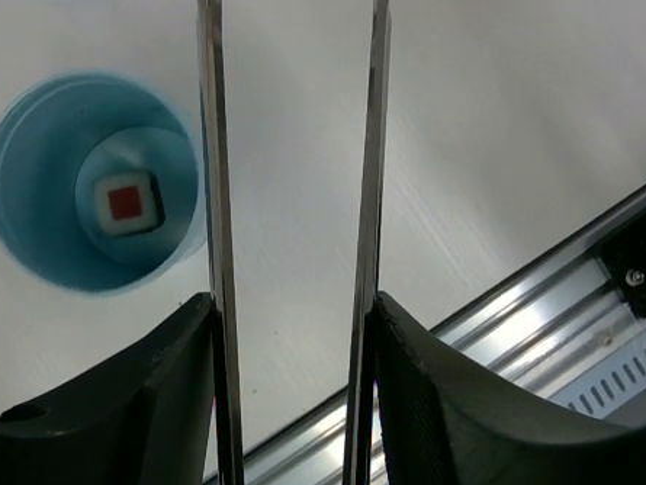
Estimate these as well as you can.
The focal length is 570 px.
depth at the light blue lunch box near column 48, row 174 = 33.7 cm
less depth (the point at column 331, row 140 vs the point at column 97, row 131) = the point at column 97, row 131
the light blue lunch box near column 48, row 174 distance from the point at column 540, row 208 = 35.7 cm
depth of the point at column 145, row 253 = 40.6 cm
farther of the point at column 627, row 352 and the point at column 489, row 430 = the point at column 627, row 352
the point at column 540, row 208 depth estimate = 45.1 cm
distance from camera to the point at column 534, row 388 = 45.2 cm
